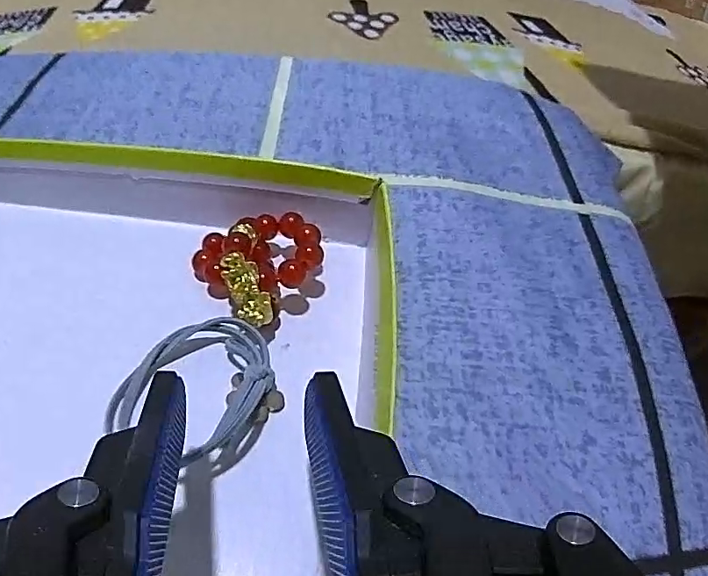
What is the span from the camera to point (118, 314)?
0.176 metres

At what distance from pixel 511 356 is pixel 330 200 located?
3.46 inches

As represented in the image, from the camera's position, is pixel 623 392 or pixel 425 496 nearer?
pixel 425 496

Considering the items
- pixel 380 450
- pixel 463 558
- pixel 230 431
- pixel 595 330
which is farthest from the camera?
pixel 595 330

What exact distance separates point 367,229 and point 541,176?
0.116m

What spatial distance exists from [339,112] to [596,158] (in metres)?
0.152

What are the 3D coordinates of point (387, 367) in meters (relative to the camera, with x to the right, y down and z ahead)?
(0.009, 0.021, 0.146)

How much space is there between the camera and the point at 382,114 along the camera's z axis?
28.3 cm

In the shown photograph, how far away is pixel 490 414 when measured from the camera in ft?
0.562

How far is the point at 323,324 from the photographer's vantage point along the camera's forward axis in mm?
187

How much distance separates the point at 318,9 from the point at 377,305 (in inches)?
20.86

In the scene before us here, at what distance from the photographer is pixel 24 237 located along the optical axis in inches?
7.55

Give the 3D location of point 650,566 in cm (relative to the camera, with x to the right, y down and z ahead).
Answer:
(10.0, 8.9, 13.9)

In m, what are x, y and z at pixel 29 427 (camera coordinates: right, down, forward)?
(-0.098, 0.045, 0.142)

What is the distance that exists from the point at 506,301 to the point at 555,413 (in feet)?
0.162

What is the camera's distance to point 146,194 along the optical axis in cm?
20.2

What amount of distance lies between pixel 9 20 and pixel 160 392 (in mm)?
651

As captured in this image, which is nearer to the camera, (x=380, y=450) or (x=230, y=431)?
(x=380, y=450)

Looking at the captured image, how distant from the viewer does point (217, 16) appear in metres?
0.542

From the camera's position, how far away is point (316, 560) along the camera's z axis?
0.134 meters

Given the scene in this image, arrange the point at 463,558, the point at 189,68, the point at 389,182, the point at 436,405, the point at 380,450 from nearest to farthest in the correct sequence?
the point at 463,558, the point at 380,450, the point at 436,405, the point at 389,182, the point at 189,68

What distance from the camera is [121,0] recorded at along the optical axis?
0.563 m

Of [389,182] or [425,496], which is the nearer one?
[425,496]
